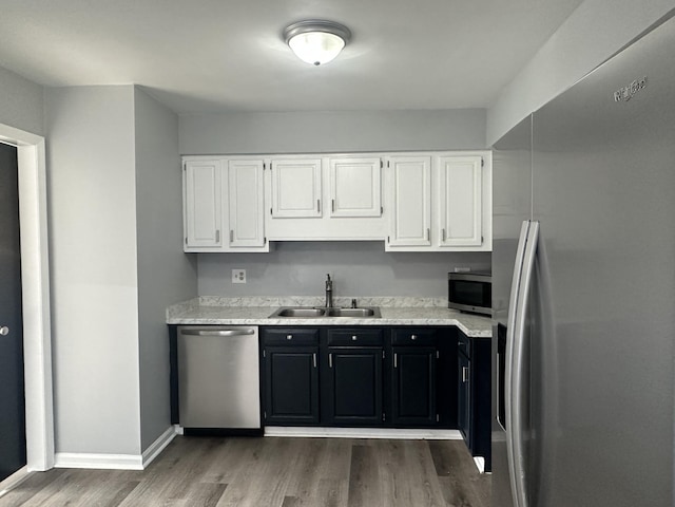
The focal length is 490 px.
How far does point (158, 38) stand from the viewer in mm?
2439

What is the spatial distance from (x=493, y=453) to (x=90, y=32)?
251cm

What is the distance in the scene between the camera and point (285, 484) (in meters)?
3.00

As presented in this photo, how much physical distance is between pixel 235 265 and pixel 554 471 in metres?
3.57

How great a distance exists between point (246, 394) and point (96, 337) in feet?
3.67

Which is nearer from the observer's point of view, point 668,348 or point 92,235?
point 668,348

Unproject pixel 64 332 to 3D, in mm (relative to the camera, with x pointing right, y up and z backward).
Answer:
(-1783, -514, -3232)

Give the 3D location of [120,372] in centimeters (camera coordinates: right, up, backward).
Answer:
(-141, -77, -322)

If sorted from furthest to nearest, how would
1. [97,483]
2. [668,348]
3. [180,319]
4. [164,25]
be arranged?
1. [180,319]
2. [97,483]
3. [164,25]
4. [668,348]

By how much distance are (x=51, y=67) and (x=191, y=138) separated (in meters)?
1.22

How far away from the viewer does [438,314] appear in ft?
12.6

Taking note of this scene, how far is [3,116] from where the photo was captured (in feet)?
9.20

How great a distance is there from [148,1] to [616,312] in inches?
82.7

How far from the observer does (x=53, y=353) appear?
3229 millimetres

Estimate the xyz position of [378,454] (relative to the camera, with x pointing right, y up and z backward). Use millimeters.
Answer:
(280, -1387, -3412)

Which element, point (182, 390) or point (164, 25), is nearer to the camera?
point (164, 25)

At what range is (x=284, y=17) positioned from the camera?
7.30 feet

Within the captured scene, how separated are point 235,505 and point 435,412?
1548 millimetres

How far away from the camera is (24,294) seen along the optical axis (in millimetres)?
3131

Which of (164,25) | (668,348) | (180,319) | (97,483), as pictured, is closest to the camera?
(668,348)

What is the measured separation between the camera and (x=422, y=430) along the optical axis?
369 centimetres

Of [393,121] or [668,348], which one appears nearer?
[668,348]

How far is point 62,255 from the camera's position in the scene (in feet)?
10.5
